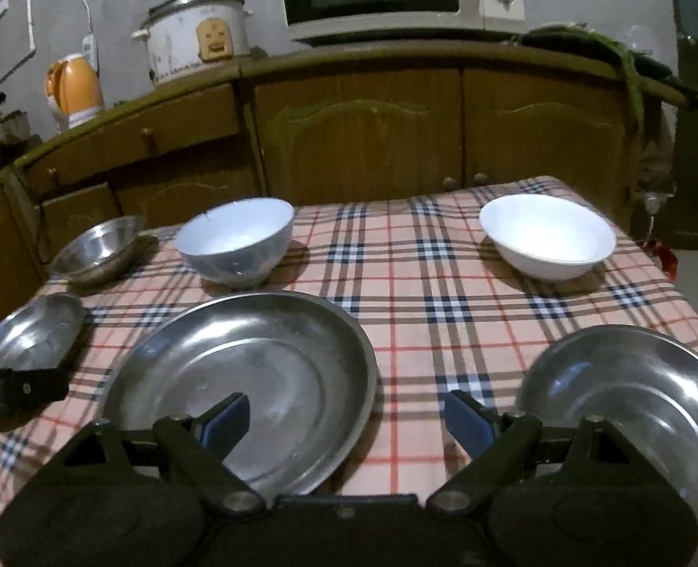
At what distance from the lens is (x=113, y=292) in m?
0.41

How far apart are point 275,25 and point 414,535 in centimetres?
120.4

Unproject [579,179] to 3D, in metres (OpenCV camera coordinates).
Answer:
(0.448, -0.211, 0.583)

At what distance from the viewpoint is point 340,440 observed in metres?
0.19

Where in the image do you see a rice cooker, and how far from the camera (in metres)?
(194,34), 0.631 metres

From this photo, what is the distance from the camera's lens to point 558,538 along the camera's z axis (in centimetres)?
3.8

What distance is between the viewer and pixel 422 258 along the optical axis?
0.39 meters

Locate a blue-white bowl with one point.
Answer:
(237, 241)

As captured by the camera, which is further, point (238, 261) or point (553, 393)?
point (238, 261)

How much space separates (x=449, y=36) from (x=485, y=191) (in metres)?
0.34

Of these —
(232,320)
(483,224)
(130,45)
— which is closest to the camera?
(232,320)

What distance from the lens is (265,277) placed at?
0.37 m

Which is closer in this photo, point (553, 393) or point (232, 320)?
point (553, 393)

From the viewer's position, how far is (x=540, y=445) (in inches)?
3.06

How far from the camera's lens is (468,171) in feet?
2.02

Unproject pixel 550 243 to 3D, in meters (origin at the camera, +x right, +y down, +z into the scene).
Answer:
(0.229, -0.049, 0.365)

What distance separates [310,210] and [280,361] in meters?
0.30

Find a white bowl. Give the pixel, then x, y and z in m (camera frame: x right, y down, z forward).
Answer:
[547,241], at (0.225, -0.051, 0.367)

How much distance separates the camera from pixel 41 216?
0.75m

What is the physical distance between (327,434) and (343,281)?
183mm

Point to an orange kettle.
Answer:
(72, 86)
